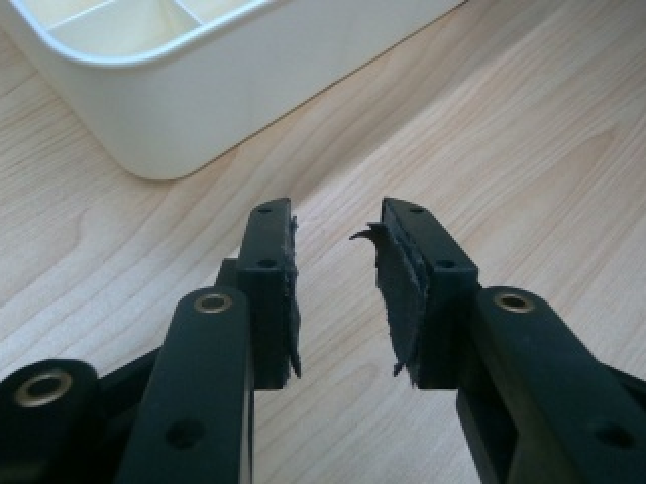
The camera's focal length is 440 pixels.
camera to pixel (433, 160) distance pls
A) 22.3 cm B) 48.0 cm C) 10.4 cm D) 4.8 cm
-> A)
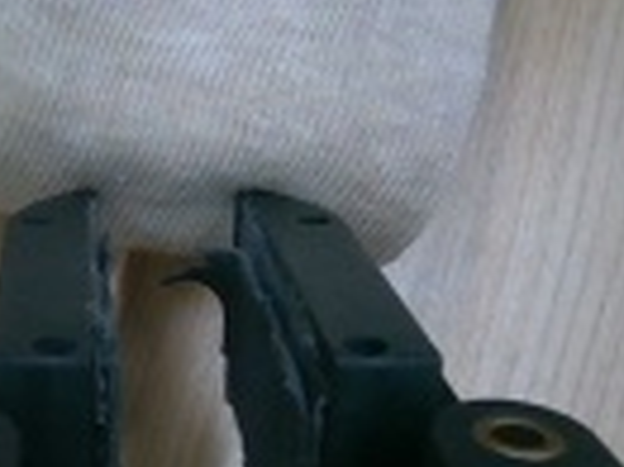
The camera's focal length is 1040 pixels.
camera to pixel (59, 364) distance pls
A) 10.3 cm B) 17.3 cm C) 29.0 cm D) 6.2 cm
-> D)
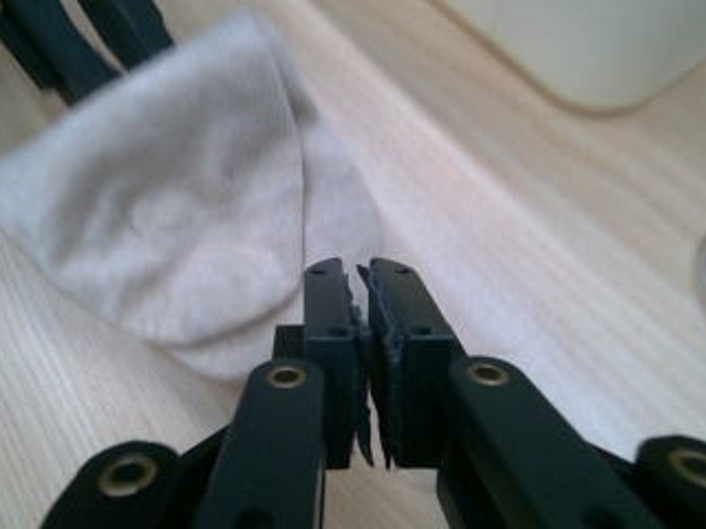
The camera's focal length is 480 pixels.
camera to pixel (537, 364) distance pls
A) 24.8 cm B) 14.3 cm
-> B)
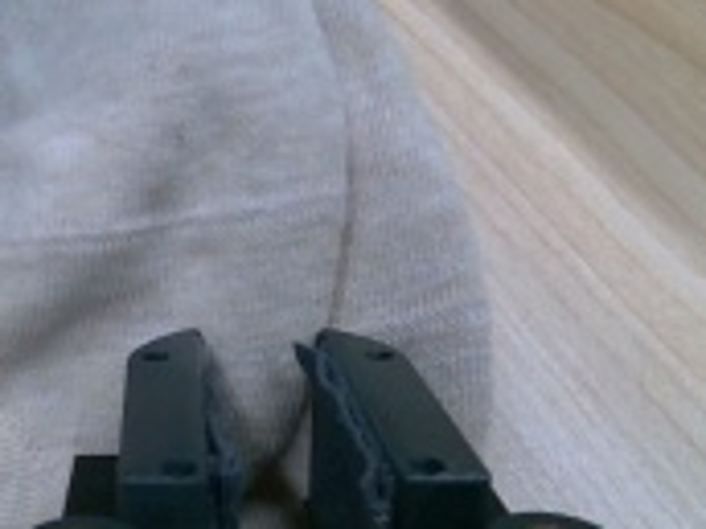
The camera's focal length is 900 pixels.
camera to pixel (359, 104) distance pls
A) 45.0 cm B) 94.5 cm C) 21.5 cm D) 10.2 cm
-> D)
